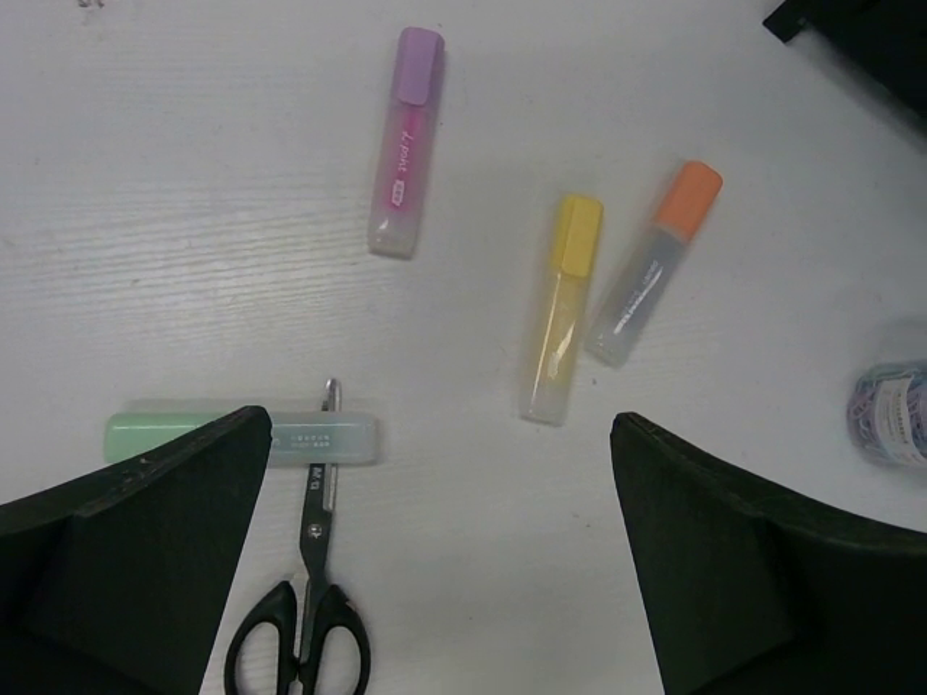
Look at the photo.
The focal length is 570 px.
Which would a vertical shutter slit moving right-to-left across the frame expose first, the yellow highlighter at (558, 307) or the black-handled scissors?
the yellow highlighter
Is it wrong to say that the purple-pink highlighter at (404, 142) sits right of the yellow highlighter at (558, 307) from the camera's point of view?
yes
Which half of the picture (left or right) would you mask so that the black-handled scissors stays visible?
right
